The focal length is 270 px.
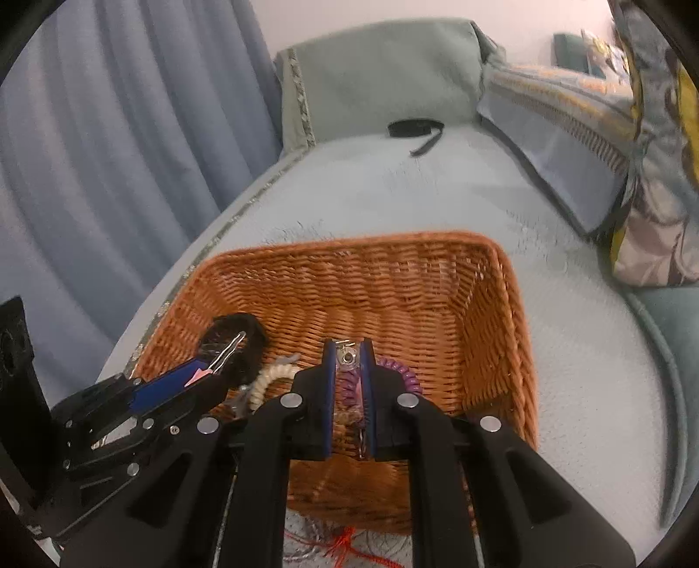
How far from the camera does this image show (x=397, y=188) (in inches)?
16.75

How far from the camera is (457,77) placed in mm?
654

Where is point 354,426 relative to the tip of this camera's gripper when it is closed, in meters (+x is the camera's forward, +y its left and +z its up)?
(0.014, -0.002, -0.048)

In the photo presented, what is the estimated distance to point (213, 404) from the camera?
0.391ft

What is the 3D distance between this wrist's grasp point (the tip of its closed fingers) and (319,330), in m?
0.102

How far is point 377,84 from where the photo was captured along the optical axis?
74.4cm

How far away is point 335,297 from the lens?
240mm

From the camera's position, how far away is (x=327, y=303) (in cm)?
24.4

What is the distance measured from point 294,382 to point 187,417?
2.49 inches

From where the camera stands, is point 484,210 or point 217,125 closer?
point 484,210

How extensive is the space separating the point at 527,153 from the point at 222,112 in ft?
2.692

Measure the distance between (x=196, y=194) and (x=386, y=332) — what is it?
0.666m

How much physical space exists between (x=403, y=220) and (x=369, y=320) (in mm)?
177

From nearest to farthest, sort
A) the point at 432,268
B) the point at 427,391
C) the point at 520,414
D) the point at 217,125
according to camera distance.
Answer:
the point at 520,414 < the point at 427,391 < the point at 432,268 < the point at 217,125

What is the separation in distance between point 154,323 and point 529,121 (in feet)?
2.609

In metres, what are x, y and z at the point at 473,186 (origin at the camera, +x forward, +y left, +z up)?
(0.391, -0.207, 0.162)

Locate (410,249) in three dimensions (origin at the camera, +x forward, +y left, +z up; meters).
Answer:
(0.202, -0.048, 0.027)

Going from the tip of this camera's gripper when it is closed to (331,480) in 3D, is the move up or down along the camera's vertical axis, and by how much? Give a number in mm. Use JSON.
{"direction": "down", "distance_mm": 76}

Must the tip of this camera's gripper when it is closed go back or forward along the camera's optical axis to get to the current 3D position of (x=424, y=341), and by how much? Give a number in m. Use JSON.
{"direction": "forward", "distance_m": 0.066}

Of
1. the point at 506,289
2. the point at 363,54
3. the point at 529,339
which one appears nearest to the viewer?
the point at 529,339

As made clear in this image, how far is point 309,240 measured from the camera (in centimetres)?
36.7

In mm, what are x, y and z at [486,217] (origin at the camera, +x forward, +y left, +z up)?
(319, -185, 89)

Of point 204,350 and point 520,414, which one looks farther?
point 204,350

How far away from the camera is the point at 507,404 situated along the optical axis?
4.13 inches

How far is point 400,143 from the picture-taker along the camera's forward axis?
25.81 inches

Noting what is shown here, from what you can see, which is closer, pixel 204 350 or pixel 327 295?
pixel 204 350

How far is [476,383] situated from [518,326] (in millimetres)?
47
